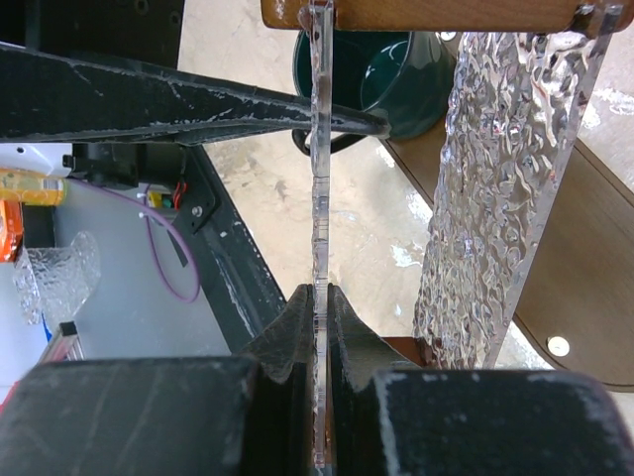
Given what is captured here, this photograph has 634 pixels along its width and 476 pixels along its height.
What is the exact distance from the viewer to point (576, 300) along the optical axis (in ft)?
0.791

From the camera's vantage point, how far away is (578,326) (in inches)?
9.48

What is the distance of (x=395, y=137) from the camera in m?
0.298

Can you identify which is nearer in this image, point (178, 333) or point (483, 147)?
point (483, 147)

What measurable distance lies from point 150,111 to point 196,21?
20.74 inches

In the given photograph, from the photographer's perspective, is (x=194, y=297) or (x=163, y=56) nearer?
(x=163, y=56)

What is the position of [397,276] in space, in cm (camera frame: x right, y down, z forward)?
(6.5, 2.8, 34.6)

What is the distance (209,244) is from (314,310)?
1.366 feet

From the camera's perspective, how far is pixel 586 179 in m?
0.235

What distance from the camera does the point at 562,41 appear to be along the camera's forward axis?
0.089m

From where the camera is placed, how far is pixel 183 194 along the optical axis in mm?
528

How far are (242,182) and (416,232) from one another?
0.763 feet

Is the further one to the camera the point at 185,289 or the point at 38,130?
the point at 185,289

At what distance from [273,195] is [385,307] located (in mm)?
179

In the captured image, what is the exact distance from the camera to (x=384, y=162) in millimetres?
351

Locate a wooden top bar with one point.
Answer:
(426, 12)

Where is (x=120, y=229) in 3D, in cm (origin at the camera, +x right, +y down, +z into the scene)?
(-34.2, -2.4, 64.8)

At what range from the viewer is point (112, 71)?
8.3cm
